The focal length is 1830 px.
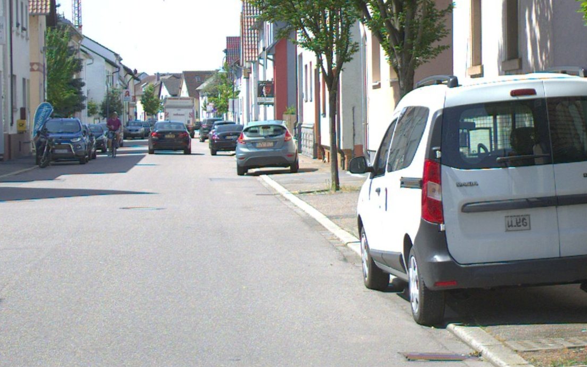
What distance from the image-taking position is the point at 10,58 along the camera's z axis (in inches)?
2507

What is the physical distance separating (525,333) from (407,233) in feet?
6.85

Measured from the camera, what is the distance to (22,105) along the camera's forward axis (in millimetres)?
67320

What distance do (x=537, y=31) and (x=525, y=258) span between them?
12153 mm

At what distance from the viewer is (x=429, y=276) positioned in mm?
13632

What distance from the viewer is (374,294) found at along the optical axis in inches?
627

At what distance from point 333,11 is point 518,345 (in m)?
24.1

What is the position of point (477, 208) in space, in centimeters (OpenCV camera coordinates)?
(131, 18, 1300)

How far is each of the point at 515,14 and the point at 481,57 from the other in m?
3.23

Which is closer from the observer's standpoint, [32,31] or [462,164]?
[462,164]

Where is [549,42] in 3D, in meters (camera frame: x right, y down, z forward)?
(3.37, -1.84, 23.97)

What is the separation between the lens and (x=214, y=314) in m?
14.2

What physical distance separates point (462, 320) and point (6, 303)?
3.82 m

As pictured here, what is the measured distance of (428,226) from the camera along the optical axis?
13289 mm

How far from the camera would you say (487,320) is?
1360 centimetres

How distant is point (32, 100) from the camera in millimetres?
72755

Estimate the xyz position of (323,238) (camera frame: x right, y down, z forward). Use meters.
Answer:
(0.37, 0.69, 22.70)

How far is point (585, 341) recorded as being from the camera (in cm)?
1209

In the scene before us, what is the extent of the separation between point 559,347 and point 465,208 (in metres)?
1.59
